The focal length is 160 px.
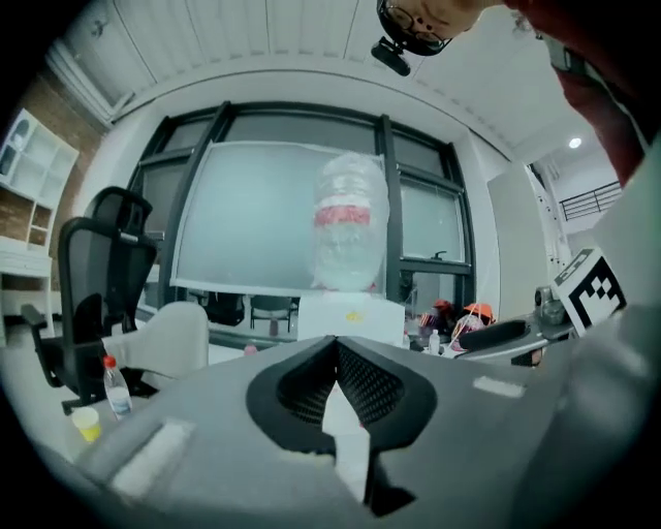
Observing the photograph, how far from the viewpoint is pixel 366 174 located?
0.466 metres

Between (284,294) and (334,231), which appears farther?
(284,294)

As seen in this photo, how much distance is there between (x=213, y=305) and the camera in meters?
1.029

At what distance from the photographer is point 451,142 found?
131.9 centimetres

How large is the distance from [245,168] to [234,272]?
2.692 feet

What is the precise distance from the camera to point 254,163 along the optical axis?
1.061 meters

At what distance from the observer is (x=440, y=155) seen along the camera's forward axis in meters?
1.486

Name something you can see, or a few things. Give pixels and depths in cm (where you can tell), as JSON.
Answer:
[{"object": "big jug", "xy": [349, 223], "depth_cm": 44.4}, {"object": "table", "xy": [212, 398]}, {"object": "water dispenser", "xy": [355, 314]}, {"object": "small bottle", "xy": [118, 386]}, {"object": "chair", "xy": [97, 293]}]

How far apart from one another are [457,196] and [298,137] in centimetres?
168.3

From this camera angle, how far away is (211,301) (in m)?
1.027

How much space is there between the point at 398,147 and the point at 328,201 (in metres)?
1.553

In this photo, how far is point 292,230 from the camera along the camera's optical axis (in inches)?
41.93

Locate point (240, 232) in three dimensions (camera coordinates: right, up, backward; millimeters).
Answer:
(-659, 205, -1005)

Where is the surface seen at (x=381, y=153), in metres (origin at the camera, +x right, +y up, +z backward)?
(0.447, 0.999, -1.234)

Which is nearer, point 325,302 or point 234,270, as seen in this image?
point 325,302

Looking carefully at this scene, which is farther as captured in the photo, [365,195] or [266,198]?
[266,198]

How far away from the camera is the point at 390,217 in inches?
43.38

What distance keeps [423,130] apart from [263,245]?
2045 mm
